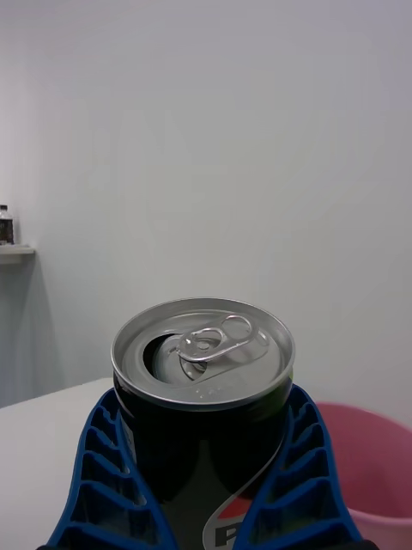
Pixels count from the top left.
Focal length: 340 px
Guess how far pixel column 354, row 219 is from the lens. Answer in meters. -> It's 0.457 meters away.
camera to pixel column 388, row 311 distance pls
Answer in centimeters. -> Around 43.4 centimeters.
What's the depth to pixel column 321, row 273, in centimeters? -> About 49.5 centimeters from the camera.
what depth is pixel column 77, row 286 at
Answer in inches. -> I'd say 42.9 inches.
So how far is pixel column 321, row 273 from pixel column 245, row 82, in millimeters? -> Roughly 349 millimeters.
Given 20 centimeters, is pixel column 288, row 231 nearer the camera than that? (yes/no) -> no
